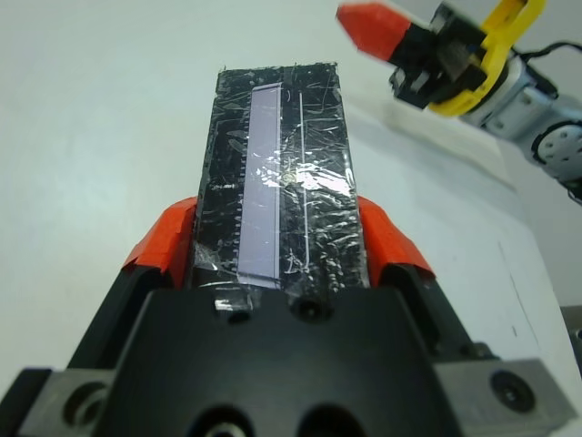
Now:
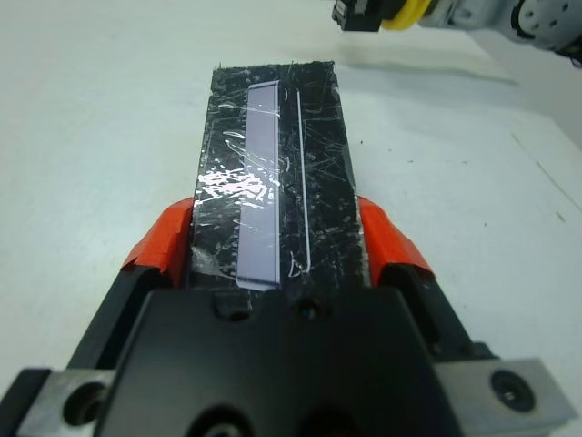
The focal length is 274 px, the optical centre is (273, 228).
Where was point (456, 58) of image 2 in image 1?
[476, 153]
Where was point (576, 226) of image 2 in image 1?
[523, 339]
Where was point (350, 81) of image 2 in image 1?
[383, 142]
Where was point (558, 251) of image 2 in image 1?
[502, 356]
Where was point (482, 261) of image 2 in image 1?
hidden
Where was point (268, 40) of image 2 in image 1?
hidden
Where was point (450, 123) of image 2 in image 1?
[452, 212]
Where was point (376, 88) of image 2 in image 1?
[402, 158]
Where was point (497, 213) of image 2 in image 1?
[465, 307]
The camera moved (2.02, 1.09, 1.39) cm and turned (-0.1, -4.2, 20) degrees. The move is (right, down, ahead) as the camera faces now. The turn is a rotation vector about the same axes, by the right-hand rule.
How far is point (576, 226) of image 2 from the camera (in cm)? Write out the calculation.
In image 1: (523, 339)
Lens distortion: too large to triangulate
Depth by eye: about 14.6 cm
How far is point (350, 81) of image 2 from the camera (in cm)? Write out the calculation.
In image 1: (383, 142)
Lens distortion: small
Without the rotation = (383, 142) rotated by (0.1, 4.2, -20) degrees = (369, 102)
Parallax in y = 102 - 81 = 21 px
Pixels from centre = 102 - 228 = -126 px
Depth = (focal length * move down - pixels from centre * move ahead) / parallax = (274 * 1.09 - (-126) * 1.39) / 21 = (298.66 - (-175.14)) / 21 = 473.8 / 21 = 22.6 cm
